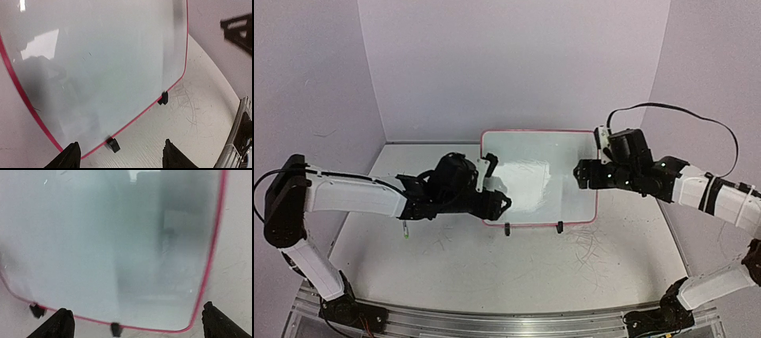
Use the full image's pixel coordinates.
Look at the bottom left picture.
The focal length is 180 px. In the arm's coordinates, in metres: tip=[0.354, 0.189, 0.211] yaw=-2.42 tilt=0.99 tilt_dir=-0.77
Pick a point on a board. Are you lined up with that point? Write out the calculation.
Board: at (92, 221)
Going straight down, the gripper lands at: (153, 320)
Offset right in the picture ≈ -0.051 m
Offset up in the picture ≈ 0.092 m
Picture right, in the arm's axes = (cos(yaw), sin(yaw)) = (cos(-2.42), sin(-2.42)) = (-0.751, -0.661)
Picture up, in the arm's axes = (-sin(yaw), cos(yaw)) = (0.661, -0.751)
Move = offset right × picture right + offset up × picture up = -0.051 × (-0.751, -0.661) + 0.092 × (0.661, -0.751) = (0.099, -0.035) m
New position = tip + move = (0.354, 0.189) + (0.099, -0.035) = (0.453, 0.154) m
Distance to move = √(0.099² + (-0.035)²) = 0.105 m
Lined up (within 0.02 m)? 0.105 ≥ 0.02, so no
